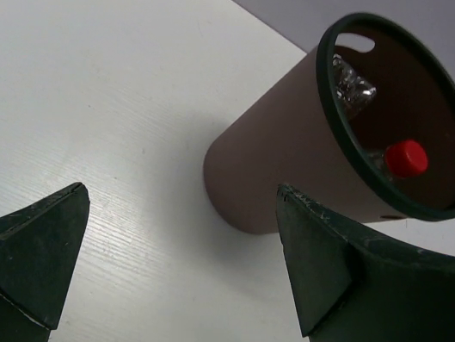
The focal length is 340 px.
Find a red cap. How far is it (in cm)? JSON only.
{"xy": [407, 160], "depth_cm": 29.0}
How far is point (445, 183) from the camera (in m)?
0.314
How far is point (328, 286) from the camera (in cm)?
9.1
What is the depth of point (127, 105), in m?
0.449
